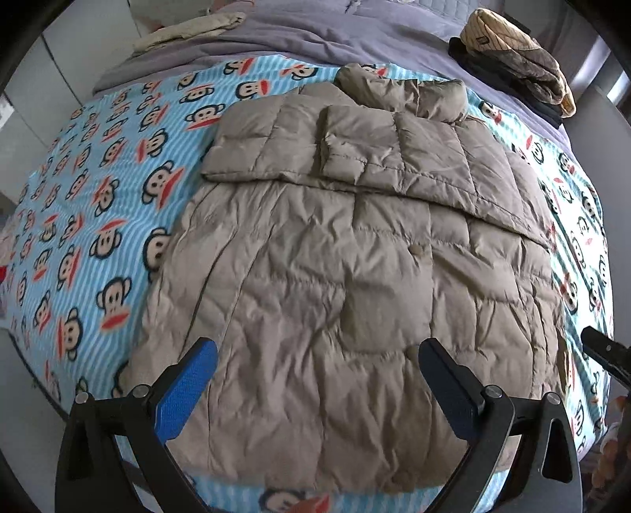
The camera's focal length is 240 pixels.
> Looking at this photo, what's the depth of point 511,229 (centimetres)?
24.2
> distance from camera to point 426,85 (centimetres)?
29.1
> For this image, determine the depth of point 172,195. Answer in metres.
0.293
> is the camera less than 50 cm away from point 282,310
yes
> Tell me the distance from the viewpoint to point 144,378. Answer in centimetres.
17.6
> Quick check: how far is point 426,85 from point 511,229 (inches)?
10.7
